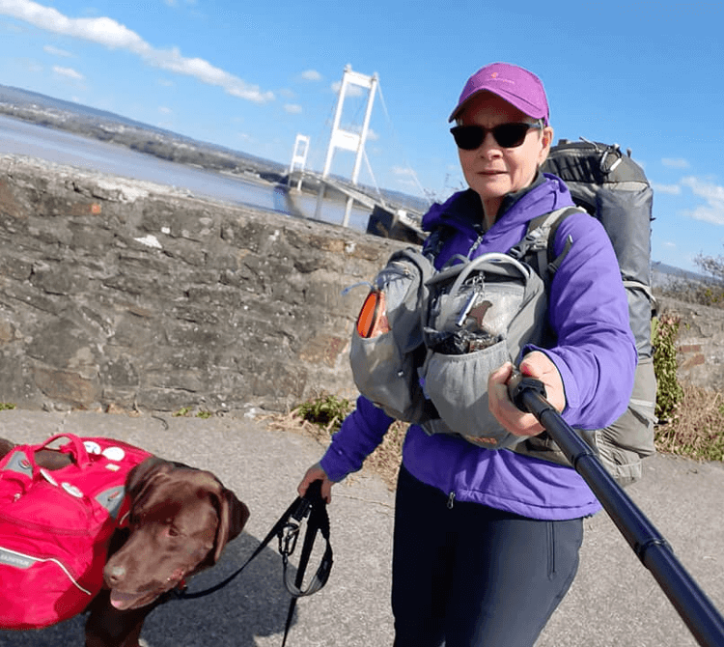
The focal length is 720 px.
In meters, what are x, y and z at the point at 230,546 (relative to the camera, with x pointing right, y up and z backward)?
(-0.60, -1.02, -3.30)

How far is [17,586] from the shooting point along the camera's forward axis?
1.83m

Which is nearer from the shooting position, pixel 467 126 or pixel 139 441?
pixel 467 126

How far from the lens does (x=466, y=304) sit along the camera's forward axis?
1456mm

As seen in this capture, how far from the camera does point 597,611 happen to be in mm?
3404

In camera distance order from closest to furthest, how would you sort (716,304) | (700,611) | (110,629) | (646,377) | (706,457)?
(700,611), (646,377), (110,629), (706,457), (716,304)

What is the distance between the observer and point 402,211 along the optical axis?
27375 mm

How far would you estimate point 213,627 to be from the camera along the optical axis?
2.72m

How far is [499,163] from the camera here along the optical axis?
1633 millimetres

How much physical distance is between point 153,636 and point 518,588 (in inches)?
62.2

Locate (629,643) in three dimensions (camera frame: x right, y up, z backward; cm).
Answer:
(119, -142, -321)

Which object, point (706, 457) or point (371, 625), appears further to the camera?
point (706, 457)

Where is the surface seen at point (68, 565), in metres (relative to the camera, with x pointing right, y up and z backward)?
(-0.76, -0.62, -1.86)

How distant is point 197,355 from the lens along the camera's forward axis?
4.36m

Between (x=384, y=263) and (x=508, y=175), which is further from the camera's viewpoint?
(x=384, y=263)

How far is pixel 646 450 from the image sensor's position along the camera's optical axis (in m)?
1.61

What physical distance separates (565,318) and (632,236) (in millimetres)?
460

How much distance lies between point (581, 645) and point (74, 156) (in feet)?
146

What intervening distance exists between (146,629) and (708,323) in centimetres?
524

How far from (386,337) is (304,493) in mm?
755

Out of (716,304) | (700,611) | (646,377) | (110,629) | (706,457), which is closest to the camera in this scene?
(700,611)

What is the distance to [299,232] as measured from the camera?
14.6ft

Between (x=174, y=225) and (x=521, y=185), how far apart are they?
2889mm
